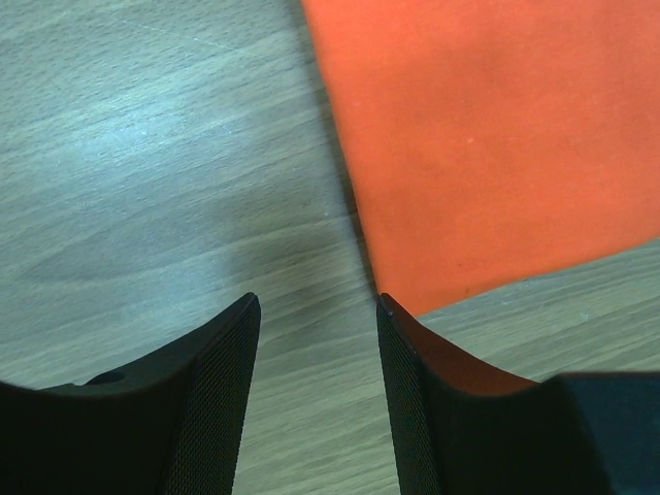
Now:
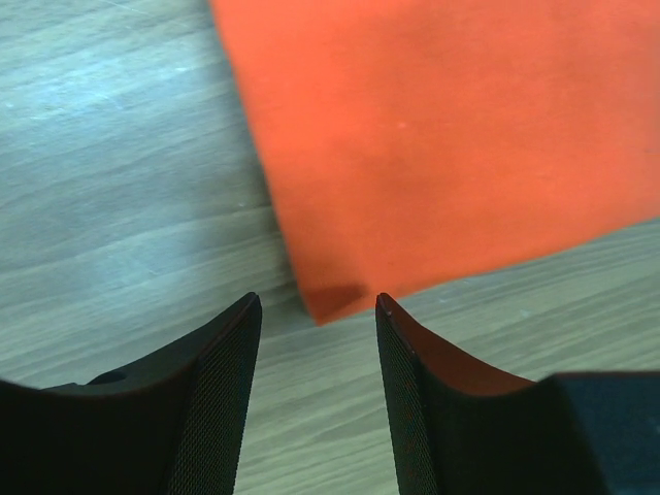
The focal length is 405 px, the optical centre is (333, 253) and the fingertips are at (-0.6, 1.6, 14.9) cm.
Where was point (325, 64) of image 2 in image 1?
[403, 90]
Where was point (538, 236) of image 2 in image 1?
[597, 239]
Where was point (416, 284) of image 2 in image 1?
[482, 285]
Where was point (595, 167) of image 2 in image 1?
[649, 174]
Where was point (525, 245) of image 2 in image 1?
[584, 248]
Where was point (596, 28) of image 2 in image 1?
[644, 50]
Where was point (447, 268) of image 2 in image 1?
[510, 270]
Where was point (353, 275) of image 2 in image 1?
[427, 276]
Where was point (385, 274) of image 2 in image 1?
[454, 275]
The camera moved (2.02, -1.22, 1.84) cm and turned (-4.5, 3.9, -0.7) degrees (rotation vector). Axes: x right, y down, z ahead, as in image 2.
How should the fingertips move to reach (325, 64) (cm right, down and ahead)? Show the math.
Match in image 1: (403, 90)
Lens distortion: small
Corrected for the turn = (403, 90) rotated by (4.5, -3.9, 0.7) degrees = (379, 54)
Disparity in x = 379 - 325 = 54 px
Pixels from centre = 379 - 333 = 46 px
Depth = (focal length * move right - pixels from centre * move ahead) / disparity = (405 * 2.02 - 46 * 1.84) / 54 = (818.1 - 84.64) / 54 = 733.46 / 54 = 13.6 cm
Right of the camera = (x - centre x) * depth / focal length = (325 - 333) * 13.6 / 405 = -0.3 cm
Down from the camera = (y - centre y) * depth / focal length = (64 - 253) * 13.6 / 405 = -6.3 cm
From the fingertips = (right, down, depth) - fingertips = (-0.3, -6.3, 13.6) - (-0.6, 1.6, 14.9) = (0.3, -7.9, -1.3) cm
Between the fingers? no
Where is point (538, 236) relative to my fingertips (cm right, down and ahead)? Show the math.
Match in image 1: (597, 239)
Lens distortion: small
Corrected for the turn = (597, 239) rotated by (4.5, -3.9, 0.7) degrees = (561, 211)
Disparity in y = 211 - 236 = -25 px
Pixels from centre = 211 - 253 = -42 px
Depth = (focal length * move down - pixels from centre * move ahead) / disparity = (405 * (-1.22) - (-42) * 1.84) / (-25) = (-494.1 - (-77.28)) / (-25) = -416.82 / (-25) = 16.7 cm
Right of the camera = (x - centre x) * depth / focal length = (538 - 333) * 16.7 / 405 = 8.5 cm
Down from the camera = (y - centre y) * depth / focal length = (236 - 253) * 16.7 / 405 = -0.7 cm
From the fingertips = (right, down, depth) - fingertips = (8.5, -0.7, 16.7) - (-0.6, 1.6, 14.9) = (9.1, -2.3, 1.8) cm
Between the fingers? no
